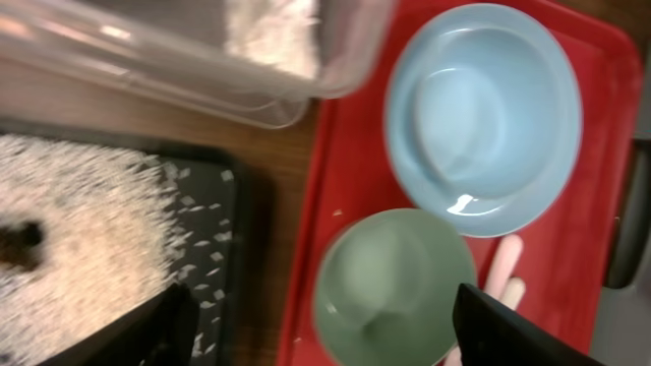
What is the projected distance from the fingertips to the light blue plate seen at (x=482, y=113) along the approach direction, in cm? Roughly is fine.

Approx. 21 centimetres.

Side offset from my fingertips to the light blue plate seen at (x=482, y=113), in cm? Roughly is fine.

Right: 13 centimetres.

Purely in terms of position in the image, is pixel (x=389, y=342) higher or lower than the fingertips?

Lower.

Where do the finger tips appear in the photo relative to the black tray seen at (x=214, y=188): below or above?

Below.

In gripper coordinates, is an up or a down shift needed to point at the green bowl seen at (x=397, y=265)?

Down.

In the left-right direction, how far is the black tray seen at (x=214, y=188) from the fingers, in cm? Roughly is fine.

Left: 8 centimetres.

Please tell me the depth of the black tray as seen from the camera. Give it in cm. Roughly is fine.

Approx. 23 centimetres.

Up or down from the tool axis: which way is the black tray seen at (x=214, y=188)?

Down.

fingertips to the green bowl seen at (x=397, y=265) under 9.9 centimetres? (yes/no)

No.

